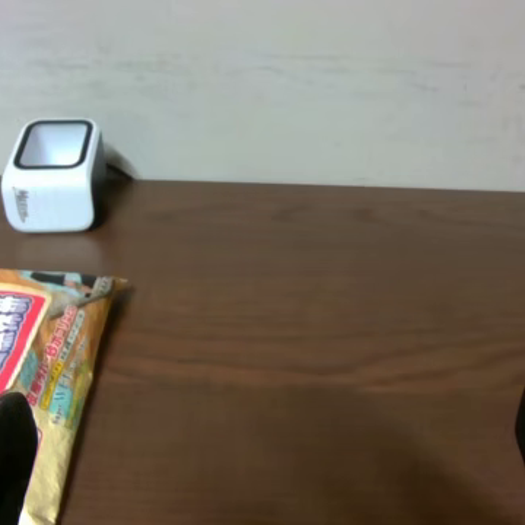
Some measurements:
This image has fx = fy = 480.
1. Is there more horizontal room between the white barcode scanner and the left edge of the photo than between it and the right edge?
no
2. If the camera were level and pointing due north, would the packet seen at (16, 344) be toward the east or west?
west
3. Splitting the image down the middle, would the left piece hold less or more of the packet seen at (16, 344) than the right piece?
more
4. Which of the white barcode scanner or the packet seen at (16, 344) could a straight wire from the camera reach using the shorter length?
the packet
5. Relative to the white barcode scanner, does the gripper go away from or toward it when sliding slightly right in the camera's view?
away from
